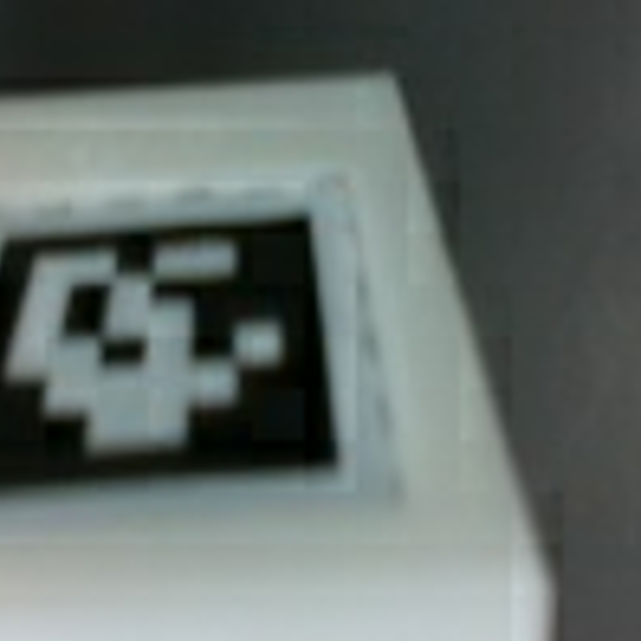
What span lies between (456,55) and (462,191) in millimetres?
11

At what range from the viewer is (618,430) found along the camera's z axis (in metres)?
0.16

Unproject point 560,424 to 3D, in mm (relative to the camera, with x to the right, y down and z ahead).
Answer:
(36, 9, 159)

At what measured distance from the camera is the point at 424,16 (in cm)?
14.3

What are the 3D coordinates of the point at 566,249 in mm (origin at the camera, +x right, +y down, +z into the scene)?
(36, -6, 153)

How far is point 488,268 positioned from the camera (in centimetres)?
15.2

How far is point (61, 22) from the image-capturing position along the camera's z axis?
13.7 centimetres

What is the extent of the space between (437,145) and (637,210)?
0.101ft

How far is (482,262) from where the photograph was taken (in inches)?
5.98

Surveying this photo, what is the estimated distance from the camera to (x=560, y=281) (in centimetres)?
15.4

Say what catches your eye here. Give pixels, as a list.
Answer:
- tag (145, 359)

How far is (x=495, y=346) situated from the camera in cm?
15.5

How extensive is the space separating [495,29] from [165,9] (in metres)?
0.05

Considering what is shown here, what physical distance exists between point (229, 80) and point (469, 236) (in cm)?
3.8

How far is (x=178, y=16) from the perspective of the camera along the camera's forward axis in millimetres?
139
